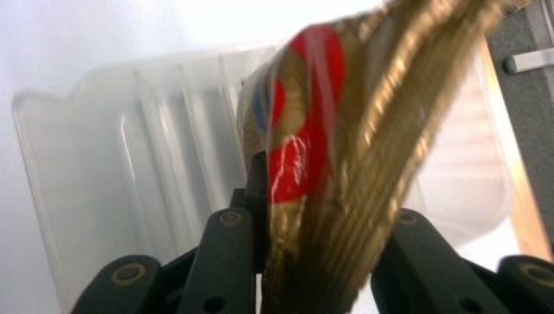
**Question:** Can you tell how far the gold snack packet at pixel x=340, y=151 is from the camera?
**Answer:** 6.3 cm

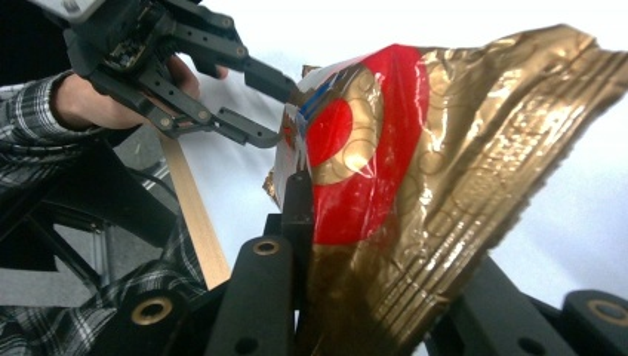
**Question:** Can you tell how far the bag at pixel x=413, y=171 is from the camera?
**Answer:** 6.1 cm

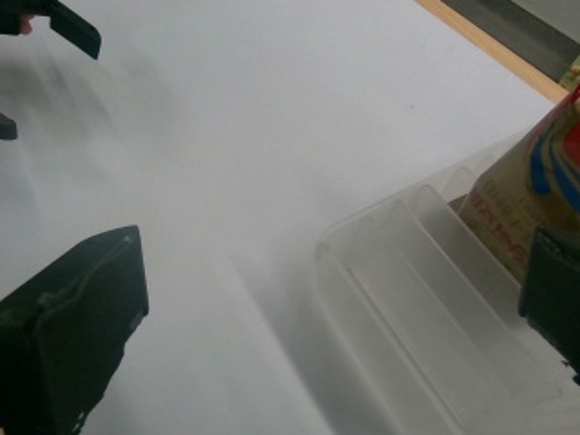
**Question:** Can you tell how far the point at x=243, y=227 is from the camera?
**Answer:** 29.3 cm

